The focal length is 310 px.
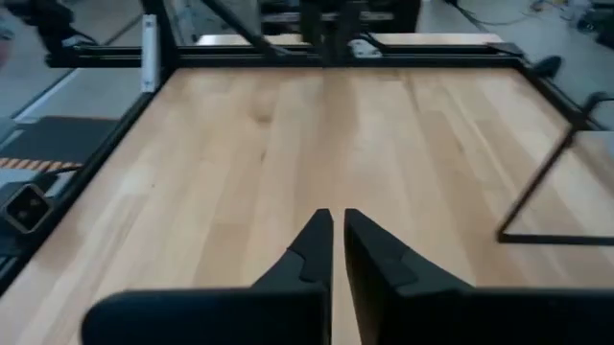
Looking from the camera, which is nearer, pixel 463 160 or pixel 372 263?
pixel 372 263

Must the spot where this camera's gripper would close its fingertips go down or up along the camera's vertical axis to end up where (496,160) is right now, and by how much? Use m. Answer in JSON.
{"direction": "up", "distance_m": 0.034}

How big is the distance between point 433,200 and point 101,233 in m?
0.39

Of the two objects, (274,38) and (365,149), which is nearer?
(365,149)

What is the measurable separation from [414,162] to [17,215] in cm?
47.0

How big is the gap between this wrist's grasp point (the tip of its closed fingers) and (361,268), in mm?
28

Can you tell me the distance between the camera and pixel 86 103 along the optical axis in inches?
79.94

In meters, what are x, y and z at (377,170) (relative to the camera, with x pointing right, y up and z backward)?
(0.096, 0.002, -0.421)

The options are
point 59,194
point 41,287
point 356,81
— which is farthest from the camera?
point 356,81

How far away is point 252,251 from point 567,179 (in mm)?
406

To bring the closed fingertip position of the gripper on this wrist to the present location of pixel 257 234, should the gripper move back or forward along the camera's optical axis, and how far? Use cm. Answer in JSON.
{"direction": "forward", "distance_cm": 24.0}

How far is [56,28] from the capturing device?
63.2 centimetres

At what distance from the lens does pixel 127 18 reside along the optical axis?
324.7cm

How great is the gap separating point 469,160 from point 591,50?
3.29 meters

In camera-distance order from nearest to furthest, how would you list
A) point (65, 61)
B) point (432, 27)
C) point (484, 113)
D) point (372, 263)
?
point (372, 263) → point (484, 113) → point (65, 61) → point (432, 27)

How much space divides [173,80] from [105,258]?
41.3 centimetres

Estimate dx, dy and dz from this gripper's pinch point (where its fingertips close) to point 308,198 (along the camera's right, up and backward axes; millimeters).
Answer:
(-7, -15, -277)

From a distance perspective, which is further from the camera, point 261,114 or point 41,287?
point 261,114

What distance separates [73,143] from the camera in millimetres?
1698

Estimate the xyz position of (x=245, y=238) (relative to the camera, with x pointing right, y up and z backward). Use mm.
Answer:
(-67, -73, -346)

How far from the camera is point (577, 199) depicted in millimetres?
375

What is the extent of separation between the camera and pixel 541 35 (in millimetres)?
2909

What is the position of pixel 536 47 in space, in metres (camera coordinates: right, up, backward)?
(2.036, 1.097, -2.729)

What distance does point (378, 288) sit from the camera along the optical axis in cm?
6.9

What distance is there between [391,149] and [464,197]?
0.12 meters

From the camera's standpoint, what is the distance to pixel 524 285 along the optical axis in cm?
29.9

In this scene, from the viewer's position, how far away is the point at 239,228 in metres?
0.35
